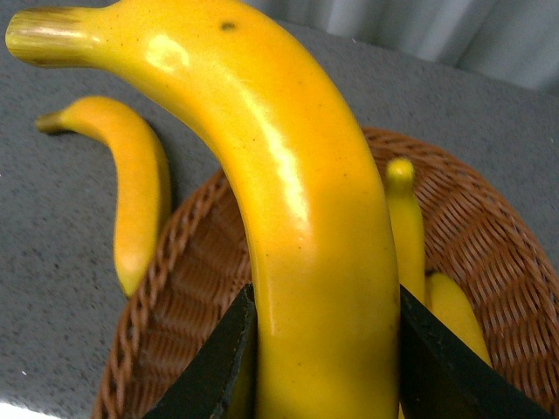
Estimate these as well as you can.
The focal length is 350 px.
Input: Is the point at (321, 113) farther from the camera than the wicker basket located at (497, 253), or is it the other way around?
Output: the wicker basket located at (497, 253)
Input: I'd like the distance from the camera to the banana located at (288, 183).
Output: about 74 mm
